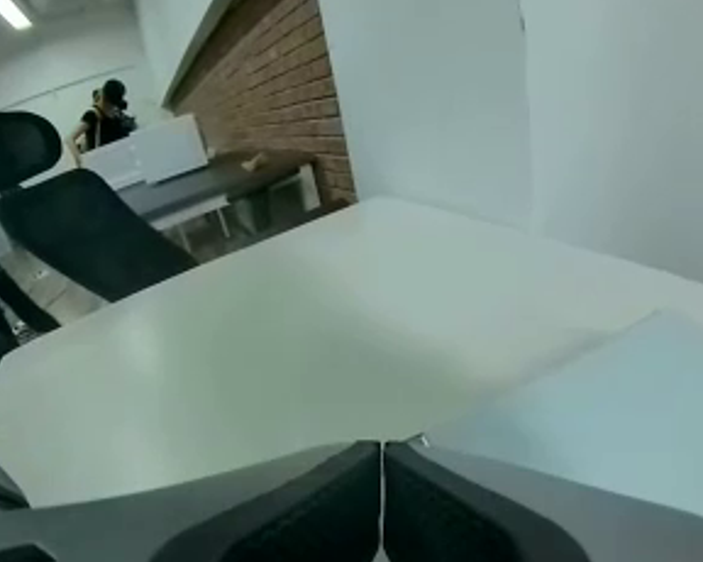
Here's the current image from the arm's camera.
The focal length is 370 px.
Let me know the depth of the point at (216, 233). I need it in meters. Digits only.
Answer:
2.97
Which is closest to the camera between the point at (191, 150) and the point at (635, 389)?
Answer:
point at (635, 389)
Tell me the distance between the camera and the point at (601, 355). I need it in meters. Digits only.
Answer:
0.14
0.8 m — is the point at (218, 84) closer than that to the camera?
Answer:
no
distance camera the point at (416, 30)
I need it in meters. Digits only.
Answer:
0.39
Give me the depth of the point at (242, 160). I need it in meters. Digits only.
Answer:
1.52
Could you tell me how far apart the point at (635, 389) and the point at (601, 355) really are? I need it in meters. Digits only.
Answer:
0.02
